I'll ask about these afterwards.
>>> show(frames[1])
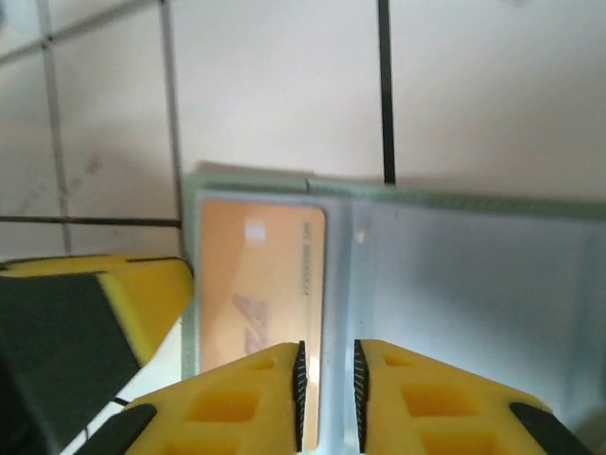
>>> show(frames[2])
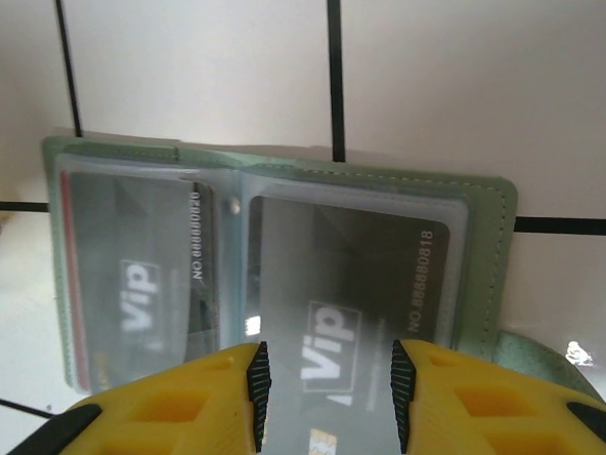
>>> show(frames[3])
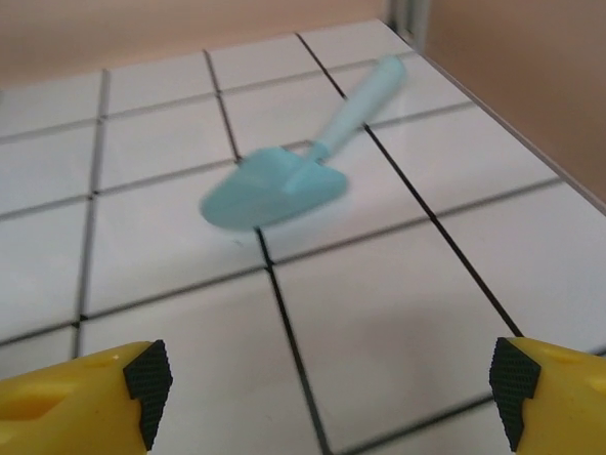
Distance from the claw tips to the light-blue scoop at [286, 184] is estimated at 172 millimeters.
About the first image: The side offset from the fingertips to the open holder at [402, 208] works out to 23 millimeters right.
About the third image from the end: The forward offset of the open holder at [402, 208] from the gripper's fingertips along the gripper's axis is 44 millimeters.
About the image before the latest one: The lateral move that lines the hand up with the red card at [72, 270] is 92 millimeters left.
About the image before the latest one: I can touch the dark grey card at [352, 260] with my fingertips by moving 6 millimeters right, 13 millimeters up and 23 millimeters forward.
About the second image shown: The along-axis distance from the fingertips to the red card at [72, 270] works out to 52 millimeters.
